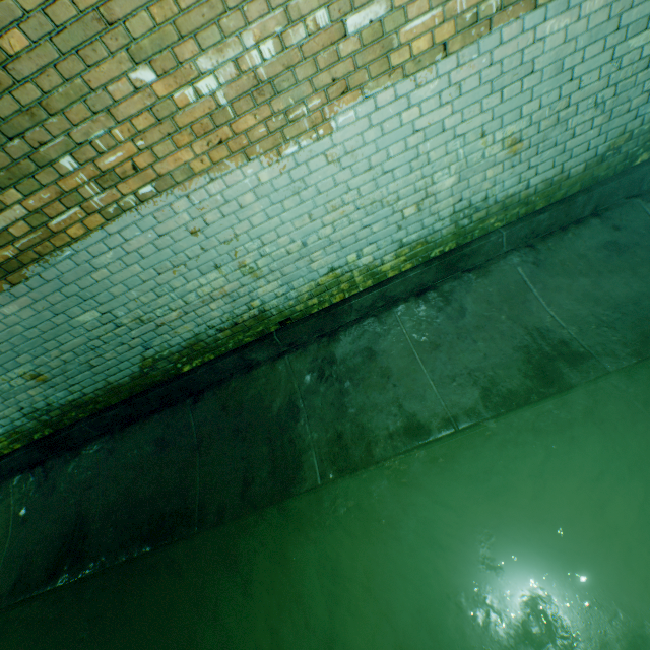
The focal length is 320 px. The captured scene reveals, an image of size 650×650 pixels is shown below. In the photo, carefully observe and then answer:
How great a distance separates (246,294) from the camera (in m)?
3.17

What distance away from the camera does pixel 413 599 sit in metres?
2.17

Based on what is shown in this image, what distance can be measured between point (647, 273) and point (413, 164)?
90.5 inches

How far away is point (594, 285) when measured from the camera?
297 cm

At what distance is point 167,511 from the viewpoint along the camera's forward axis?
3.21m

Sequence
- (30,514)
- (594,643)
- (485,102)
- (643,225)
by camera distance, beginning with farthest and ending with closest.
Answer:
(30,514)
(643,225)
(485,102)
(594,643)

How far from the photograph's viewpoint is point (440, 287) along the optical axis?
333 cm

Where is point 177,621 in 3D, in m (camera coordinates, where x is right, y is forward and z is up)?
(-1.20, 2.64, -2.41)

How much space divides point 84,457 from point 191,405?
4.81ft

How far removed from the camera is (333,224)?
2.88 meters

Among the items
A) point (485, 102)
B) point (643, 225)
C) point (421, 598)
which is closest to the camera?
point (421, 598)

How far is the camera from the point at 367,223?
9.65ft

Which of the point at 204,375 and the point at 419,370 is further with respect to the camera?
the point at 204,375

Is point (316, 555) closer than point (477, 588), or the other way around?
point (477, 588)

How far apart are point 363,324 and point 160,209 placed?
2.10m

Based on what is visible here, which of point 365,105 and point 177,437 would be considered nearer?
point 365,105

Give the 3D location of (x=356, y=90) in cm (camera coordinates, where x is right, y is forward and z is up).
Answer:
(22, 227, 163)

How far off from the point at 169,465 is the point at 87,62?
11.3 feet

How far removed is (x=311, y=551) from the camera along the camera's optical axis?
2.60 meters

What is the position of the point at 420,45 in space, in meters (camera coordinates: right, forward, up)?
(0.64, 2.17, 1.87)

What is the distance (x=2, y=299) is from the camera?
272 centimetres

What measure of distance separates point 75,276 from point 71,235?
389mm

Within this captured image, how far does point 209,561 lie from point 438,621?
75.7 inches
